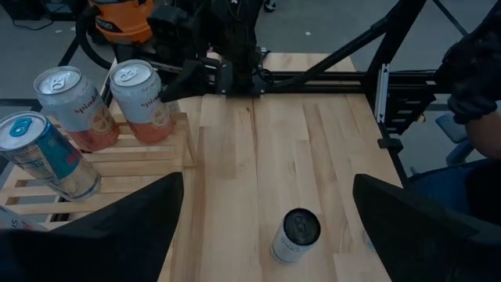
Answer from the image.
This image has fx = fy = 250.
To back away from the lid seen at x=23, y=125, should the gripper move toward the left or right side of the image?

right

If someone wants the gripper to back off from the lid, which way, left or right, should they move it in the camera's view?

right

